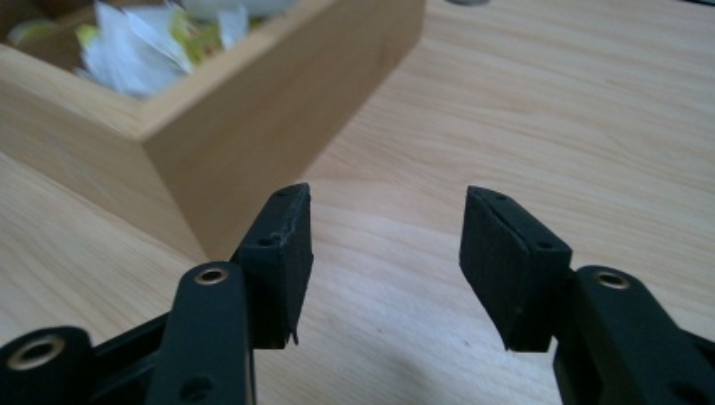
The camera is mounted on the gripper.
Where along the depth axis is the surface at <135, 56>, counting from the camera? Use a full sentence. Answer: Looking through the camera, the surface at <135, 56> is about 12.4 cm away.
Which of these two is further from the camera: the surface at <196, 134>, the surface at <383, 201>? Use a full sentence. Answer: Measured from the camera, the farther of the surface at <196, 134> and the surface at <383, 201> is the surface at <383, 201>.
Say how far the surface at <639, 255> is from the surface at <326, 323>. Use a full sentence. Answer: The 3D distance between the surface at <639, 255> and the surface at <326, 323> comes to 14.2 cm.
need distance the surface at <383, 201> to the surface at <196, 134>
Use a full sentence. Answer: The surface at <196, 134> lies at a distance from the surface at <383, 201> of about 9.4 cm.
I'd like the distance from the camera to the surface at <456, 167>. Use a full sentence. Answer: The camera's distance to the surface at <456, 167> comes out to 19.6 cm.
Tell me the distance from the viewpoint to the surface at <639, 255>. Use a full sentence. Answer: The surface at <639, 255> sits 16.3 cm from the camera.
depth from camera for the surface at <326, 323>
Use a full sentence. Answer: The surface at <326, 323> sits 14.2 cm from the camera.
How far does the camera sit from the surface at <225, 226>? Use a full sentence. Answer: The camera's distance to the surface at <225, 226> comes out to 14.8 cm.
